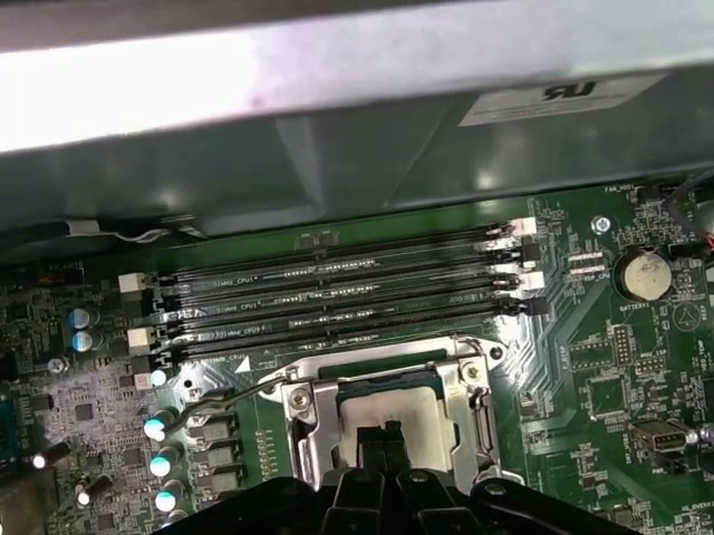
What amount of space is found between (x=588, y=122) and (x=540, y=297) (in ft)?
0.30

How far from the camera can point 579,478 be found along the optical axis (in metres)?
0.18

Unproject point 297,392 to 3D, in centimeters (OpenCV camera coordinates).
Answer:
(-2.2, 4.7, 17.3)

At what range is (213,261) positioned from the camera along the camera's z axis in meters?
0.18

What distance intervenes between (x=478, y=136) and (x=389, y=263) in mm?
94

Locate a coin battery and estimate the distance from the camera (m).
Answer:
(638, 271), 0.180 m

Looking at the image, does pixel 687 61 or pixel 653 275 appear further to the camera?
pixel 653 275

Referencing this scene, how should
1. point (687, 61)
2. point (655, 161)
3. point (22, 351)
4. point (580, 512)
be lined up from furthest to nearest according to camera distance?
point (22, 351) → point (655, 161) → point (580, 512) → point (687, 61)

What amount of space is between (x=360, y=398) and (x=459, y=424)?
0.04 m

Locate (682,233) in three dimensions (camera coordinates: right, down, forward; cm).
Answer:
(14.0, -1.7, 18.7)

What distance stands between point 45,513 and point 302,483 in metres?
0.14

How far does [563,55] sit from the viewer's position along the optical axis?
61 mm

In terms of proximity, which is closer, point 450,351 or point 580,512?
point 580,512

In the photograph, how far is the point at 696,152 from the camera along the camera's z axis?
14.3cm

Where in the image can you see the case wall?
[336,146]

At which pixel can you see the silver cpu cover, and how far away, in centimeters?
(304, 428), 17.7 centimeters

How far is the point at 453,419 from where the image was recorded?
176 millimetres

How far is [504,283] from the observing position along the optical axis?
17.7cm

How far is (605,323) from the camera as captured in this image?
0.609 ft

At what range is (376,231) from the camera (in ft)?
0.59

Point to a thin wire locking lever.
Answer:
[243, 396]
